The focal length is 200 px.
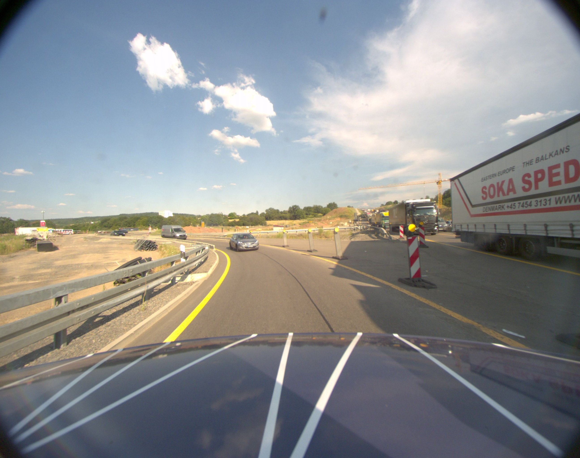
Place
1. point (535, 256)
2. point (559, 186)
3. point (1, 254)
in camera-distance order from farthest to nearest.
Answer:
1. point (1, 254)
2. point (535, 256)
3. point (559, 186)

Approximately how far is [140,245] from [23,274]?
32.6ft

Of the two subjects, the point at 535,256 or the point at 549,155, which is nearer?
the point at 549,155

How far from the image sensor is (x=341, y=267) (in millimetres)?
8388

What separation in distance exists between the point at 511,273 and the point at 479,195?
4.83 metres

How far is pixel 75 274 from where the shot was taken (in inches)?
551

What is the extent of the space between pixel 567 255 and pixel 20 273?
2869 cm

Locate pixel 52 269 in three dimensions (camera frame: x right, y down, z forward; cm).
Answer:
(-1786, 288, 1521)

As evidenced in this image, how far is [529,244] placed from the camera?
22.4 feet

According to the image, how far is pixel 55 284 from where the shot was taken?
11.6 metres

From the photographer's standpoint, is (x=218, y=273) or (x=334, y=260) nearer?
(x=218, y=273)

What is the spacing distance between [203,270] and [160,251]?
17.9 metres

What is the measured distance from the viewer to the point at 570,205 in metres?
5.32

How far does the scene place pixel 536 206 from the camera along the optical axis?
20.8ft

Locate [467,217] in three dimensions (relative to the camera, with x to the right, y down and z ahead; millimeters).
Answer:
(9074, -731, 10492)

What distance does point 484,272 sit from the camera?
250 inches

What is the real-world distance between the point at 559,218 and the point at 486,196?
11.7 feet

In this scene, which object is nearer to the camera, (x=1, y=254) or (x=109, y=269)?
(x=109, y=269)

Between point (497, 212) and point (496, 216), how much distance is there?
0.70ft

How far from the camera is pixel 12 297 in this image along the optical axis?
901 cm

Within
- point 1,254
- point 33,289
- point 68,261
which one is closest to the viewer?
point 33,289

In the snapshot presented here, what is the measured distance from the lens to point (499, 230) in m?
8.11

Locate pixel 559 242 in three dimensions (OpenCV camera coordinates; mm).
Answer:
(7532, 327, 5724)
